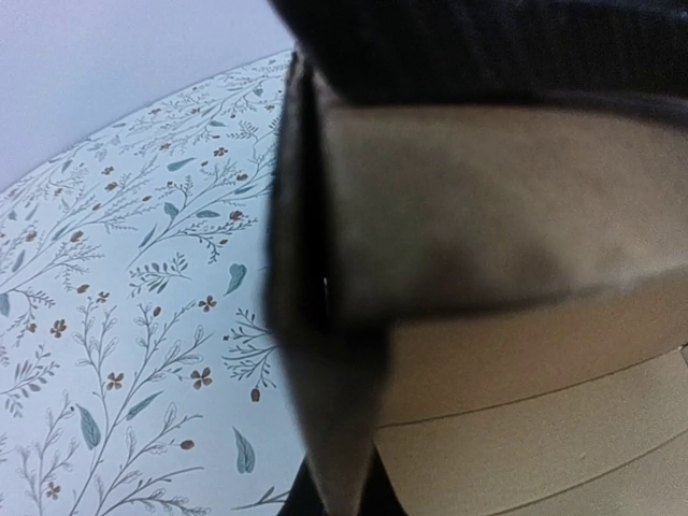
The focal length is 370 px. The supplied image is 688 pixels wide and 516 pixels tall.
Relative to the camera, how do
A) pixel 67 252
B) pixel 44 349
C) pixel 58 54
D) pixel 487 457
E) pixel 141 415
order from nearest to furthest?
pixel 487 457, pixel 141 415, pixel 44 349, pixel 67 252, pixel 58 54

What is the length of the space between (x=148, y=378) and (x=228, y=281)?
88 millimetres

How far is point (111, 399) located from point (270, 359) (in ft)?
0.36

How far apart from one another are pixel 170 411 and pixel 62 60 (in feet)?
1.53

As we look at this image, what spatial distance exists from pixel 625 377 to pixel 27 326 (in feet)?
1.45

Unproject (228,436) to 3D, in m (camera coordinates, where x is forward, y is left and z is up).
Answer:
(0.177, 0.061, -0.100)

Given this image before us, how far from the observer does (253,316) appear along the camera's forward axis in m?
0.23

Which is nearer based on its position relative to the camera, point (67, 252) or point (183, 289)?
point (183, 289)

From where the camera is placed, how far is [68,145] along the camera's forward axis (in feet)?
1.36

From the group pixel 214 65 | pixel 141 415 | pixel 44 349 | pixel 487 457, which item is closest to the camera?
pixel 487 457

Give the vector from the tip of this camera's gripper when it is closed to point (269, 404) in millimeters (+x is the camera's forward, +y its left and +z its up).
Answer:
(98, 40, -32)

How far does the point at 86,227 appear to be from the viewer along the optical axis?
29.6cm

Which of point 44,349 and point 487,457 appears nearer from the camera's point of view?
point 487,457

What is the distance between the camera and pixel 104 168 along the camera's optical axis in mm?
365

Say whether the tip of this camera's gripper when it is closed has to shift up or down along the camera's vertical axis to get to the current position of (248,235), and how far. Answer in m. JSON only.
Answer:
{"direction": "up", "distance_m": 0.066}

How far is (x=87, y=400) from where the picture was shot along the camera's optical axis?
0.609ft

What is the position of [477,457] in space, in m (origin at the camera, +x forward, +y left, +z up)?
(0.159, -0.070, -0.104)

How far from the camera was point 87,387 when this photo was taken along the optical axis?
0.627 feet

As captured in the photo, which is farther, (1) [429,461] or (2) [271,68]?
(2) [271,68]

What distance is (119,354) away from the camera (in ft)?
0.69

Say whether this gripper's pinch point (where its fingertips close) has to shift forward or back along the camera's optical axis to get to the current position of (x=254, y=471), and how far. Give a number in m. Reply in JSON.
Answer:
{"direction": "forward", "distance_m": 0.072}

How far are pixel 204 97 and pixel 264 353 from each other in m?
0.41

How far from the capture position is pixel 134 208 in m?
0.31

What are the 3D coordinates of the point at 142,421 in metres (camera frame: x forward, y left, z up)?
(0.180, 0.117, -0.100)

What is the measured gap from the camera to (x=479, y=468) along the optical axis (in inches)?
6.08

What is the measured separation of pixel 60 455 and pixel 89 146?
0.40 meters

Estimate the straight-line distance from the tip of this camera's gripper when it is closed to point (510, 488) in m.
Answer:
0.12
